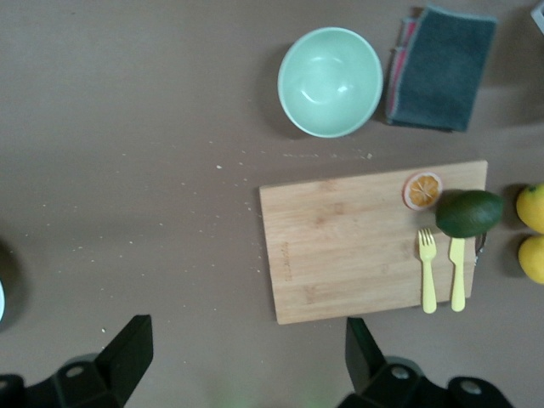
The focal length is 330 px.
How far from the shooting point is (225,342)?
561mm

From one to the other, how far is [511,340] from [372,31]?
595mm

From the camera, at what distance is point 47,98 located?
0.411 m

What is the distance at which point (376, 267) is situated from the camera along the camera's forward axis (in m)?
0.513

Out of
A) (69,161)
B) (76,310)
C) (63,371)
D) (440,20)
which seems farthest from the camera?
(76,310)

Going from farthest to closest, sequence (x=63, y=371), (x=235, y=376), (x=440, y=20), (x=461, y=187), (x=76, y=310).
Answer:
1. (x=235, y=376)
2. (x=76, y=310)
3. (x=461, y=187)
4. (x=440, y=20)
5. (x=63, y=371)

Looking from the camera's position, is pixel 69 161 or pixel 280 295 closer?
pixel 69 161

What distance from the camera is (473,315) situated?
57.6cm

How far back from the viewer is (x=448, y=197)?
46.3cm

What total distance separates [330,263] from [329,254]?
0.055 ft

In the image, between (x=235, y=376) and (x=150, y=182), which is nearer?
(x=150, y=182)

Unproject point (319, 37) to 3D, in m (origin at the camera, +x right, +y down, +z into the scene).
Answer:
(0.051, -0.191, 0.372)

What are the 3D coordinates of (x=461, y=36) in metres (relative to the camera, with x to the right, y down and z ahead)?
(0.233, -0.209, 0.404)

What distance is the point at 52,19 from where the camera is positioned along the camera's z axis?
38.3 centimetres

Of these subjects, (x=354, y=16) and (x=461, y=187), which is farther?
(x=461, y=187)

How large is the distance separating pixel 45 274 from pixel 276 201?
0.369 meters

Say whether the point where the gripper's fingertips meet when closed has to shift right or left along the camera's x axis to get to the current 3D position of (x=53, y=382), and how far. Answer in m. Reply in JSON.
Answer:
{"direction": "left", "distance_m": 0.057}

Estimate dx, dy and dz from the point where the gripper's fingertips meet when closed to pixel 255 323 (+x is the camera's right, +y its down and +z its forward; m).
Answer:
(-0.021, 0.138, 0.387)

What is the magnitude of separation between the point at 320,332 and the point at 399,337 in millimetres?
146

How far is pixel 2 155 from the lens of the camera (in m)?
0.431

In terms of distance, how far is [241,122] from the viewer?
1.435 feet

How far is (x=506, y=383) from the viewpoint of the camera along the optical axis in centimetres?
63.8

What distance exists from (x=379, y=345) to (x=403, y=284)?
136 mm

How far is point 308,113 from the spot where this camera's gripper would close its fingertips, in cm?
31.7

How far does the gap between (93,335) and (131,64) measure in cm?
43.0

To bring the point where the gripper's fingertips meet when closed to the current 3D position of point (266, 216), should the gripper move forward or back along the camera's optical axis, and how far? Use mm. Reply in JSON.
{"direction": "forward", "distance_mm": 310}

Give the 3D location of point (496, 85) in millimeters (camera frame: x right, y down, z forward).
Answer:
(302, -163, 442)
